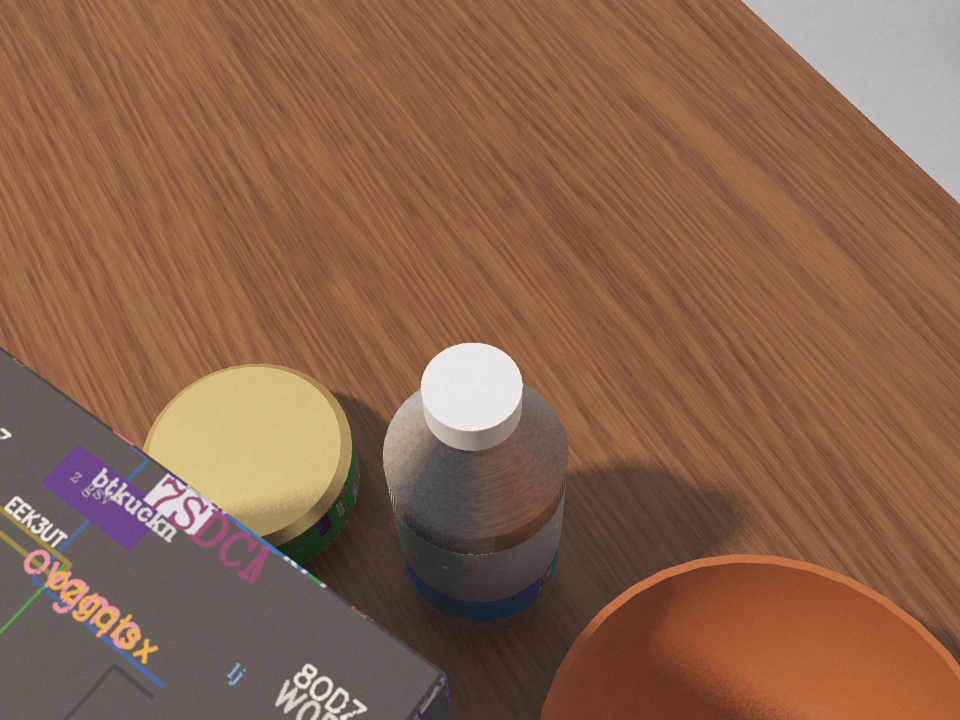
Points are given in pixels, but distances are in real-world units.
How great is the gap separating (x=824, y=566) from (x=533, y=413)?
16.8 cm

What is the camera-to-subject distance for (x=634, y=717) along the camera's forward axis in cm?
39.6

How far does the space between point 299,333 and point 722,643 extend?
232mm

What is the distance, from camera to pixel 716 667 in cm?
40.4

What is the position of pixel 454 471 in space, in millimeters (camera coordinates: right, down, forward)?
(-8, 34, 331)

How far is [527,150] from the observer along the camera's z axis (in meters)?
0.56

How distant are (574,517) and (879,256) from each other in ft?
0.66

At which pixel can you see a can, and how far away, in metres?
[264,453], 0.430 metres

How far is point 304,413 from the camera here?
439 millimetres

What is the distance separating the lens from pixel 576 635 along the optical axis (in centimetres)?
42.5

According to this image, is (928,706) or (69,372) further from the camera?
(69,372)

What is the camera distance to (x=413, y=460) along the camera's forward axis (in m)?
0.34

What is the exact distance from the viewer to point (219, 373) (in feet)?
1.48

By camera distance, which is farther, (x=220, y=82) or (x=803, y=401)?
(x=220, y=82)

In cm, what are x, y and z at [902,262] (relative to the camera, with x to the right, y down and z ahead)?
(20.1, -4.6, 51.4)

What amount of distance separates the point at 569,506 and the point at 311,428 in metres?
0.11

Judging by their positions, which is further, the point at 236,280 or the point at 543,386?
the point at 236,280

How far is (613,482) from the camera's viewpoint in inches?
18.05
